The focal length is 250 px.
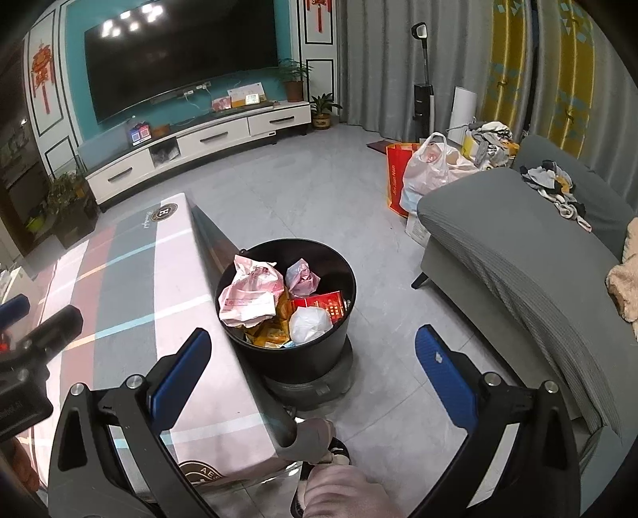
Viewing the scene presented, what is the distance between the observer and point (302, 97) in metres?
1.957

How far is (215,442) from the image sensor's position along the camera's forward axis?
215 millimetres

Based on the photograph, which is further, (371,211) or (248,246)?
(371,211)

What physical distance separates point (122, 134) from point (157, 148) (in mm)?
350

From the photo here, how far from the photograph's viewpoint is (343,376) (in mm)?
450

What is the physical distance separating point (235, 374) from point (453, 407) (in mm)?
282

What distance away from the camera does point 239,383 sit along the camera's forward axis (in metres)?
0.273

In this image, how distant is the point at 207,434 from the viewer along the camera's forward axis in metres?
0.221

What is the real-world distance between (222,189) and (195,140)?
0.598 metres

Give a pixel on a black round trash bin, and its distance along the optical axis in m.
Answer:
(302, 359), 0.327 m

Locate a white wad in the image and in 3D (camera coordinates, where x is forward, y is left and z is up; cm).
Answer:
(308,324), at (34.1, 1.1, -9.2)

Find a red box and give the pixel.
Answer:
(325,304)

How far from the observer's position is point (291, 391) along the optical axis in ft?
1.362

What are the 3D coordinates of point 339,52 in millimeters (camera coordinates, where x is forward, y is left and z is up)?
(1860, -236, 2132)

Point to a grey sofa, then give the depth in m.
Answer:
(518, 255), 0.430 m

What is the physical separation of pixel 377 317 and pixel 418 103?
4.747 feet

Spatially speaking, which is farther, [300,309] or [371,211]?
[371,211]

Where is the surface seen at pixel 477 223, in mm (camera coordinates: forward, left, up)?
(525, -410, 91)

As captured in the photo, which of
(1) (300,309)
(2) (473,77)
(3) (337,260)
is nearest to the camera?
(1) (300,309)

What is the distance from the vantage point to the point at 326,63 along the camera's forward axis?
1.917 meters

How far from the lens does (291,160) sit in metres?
1.713
